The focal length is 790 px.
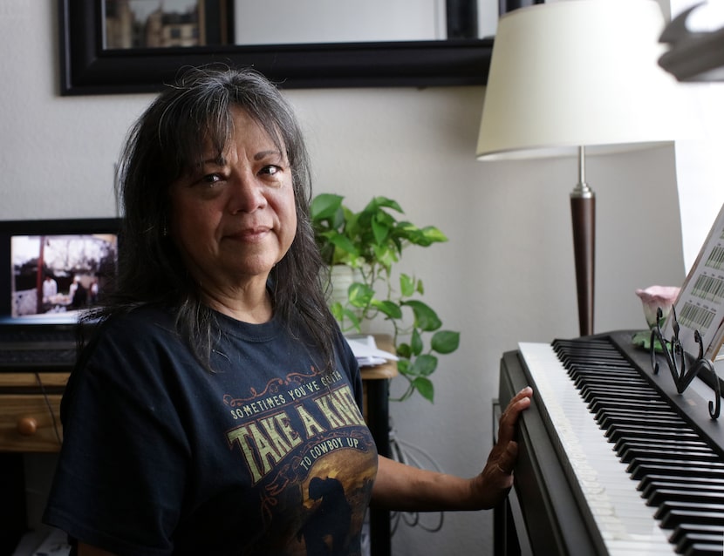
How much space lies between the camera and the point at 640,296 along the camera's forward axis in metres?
1.38

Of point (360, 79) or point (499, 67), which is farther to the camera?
point (360, 79)

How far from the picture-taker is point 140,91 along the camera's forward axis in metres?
1.97

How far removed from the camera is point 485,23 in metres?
1.92

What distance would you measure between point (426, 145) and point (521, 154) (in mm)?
259

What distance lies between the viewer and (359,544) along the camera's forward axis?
112 centimetres

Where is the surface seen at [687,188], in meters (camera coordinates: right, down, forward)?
(0.65, -0.18, 1.58)

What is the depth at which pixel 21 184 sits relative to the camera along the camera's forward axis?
2021 mm

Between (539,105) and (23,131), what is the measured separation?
4.25ft

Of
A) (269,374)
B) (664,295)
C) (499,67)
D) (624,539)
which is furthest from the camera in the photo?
(499,67)

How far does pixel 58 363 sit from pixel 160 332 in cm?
72

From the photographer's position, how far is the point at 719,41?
463 millimetres

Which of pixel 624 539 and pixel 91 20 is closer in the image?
pixel 624 539

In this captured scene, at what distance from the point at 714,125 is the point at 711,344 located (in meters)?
0.72

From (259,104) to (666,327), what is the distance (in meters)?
0.67

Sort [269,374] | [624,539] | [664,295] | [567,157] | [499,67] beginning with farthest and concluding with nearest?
[567,157] > [499,67] > [664,295] > [269,374] > [624,539]

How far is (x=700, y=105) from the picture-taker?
154 cm

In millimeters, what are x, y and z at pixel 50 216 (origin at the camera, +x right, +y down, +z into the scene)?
(-795, -157, 2018)

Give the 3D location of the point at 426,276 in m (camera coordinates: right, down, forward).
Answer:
(0.16, 0.00, 1.99)

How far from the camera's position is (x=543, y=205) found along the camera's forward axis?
1.96 meters

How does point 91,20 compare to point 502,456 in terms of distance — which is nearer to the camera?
point 502,456

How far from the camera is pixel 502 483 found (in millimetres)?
1093

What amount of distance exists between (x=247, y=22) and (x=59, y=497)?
1403 mm
